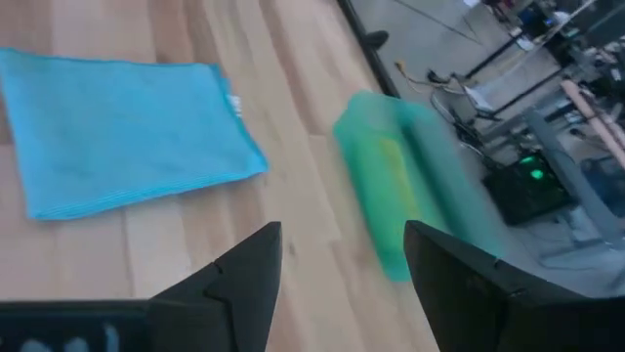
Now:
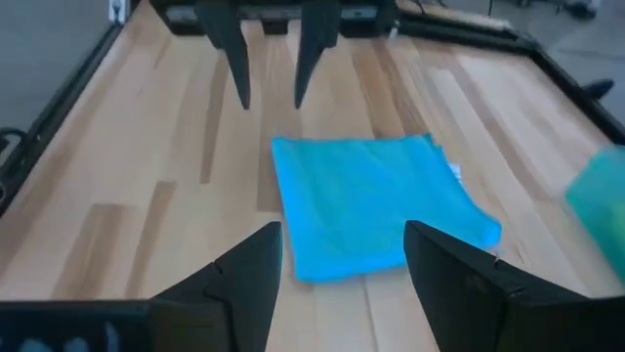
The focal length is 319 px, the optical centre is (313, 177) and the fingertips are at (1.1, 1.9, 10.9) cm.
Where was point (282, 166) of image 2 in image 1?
[11, 87]
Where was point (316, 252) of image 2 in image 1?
[56, 188]
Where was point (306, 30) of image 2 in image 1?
out of view
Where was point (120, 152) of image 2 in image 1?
out of view
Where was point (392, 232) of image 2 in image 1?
[158, 167]
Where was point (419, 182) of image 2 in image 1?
[195, 114]
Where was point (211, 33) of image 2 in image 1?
out of view
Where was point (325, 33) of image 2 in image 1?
out of view
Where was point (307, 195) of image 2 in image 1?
[47, 124]
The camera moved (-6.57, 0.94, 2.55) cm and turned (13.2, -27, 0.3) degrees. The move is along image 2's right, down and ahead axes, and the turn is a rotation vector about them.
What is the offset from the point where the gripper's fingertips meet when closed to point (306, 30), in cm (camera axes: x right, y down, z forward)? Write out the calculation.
In image 1: out of view, so can't triangulate
Depth ≈ 24.1 cm
Right of the camera = (x - centre x) × depth / focal length = (306 - 313) × 24.1 / 319 = -0.5 cm
Down from the camera = (y - centre y) × depth / focal length = (30 - 177) × 24.1 / 319 = -11.1 cm
From the fingertips = (right, down, depth) - fingertips = (-0.5, -11.1, 24.1) - (1.1, 1.9, 10.9) = (-1.6, -13.0, 13.2) cm
Would the fingertips close on that exact spot? no
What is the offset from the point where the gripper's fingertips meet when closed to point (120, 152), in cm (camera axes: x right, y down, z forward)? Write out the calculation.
In image 1: out of view, so can't triangulate
Depth ≈ 29.3 cm
Right of the camera ≈ -17.9 cm
Down from the camera ≈ -2.4 cm
From the fingertips = (right, down, depth) - fingertips = (-17.9, -2.4, 29.3) - (1.1, 1.9, 10.9) = (-19.0, -4.3, 18.4) cm
Would the fingertips close on that exact spot? no
